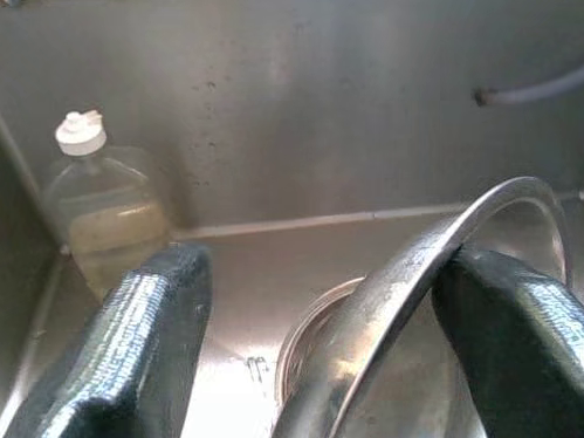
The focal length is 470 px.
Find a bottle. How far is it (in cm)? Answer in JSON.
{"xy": [101, 199], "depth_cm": 31.8}
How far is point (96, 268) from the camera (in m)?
0.351
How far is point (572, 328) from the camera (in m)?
0.064
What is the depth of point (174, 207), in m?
0.401
